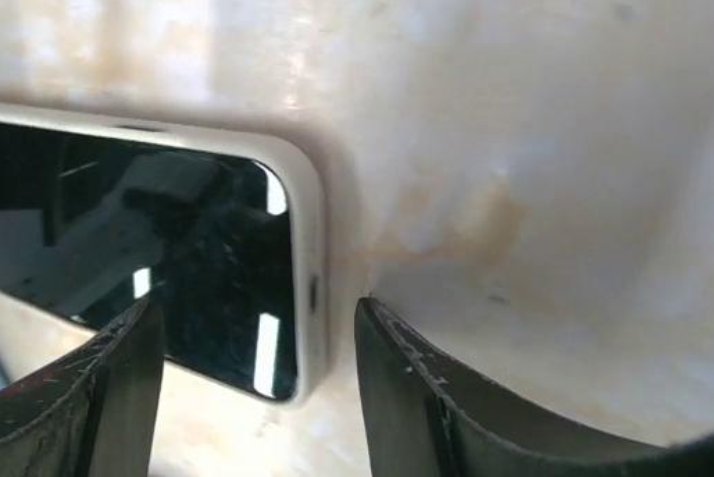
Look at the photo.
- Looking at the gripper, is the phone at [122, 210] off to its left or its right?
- Left.
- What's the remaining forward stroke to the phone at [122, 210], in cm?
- 3.2 centimeters.
